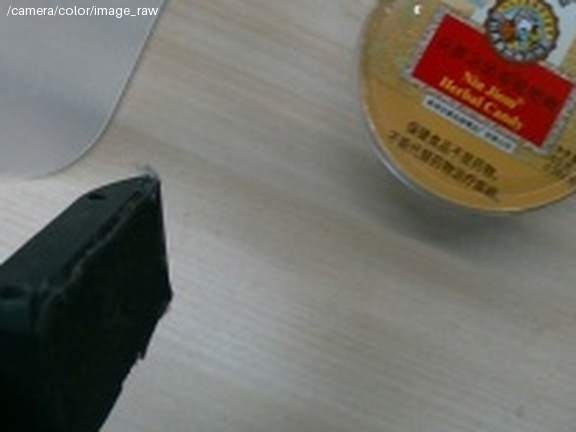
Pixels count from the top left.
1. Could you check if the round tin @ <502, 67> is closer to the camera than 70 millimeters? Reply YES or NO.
NO
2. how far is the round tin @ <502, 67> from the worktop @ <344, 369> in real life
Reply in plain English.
The actual distance between the worktop @ <344, 369> and the round tin @ <502, 67> is close to 91 millimeters.
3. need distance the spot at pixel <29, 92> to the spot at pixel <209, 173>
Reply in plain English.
A straight line from the spot at pixel <29, 92> to the spot at pixel <209, 173> would be 57 millimeters long.
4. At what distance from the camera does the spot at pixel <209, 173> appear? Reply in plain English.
Relative to the camera, the spot at pixel <209, 173> sits at a depth of 172 millimeters.
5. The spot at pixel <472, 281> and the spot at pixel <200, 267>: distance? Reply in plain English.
The spot at pixel <200, 267> lies at a distance from the spot at pixel <472, 281> of about 76 millimeters.
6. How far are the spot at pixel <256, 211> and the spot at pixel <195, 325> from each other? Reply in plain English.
Taking depth into account, the spot at pixel <256, 211> and the spot at pixel <195, 325> are 36 millimeters apart.
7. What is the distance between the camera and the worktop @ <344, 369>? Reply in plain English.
In this image, the depth of the worktop @ <344, 369> is roughly 170 millimeters.
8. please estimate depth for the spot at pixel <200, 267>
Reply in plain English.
From where the picture was taken, the spot at pixel <200, 267> is about 173 millimeters away.
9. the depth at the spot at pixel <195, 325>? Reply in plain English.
The spot at pixel <195, 325> is at a depth of 174 millimeters.
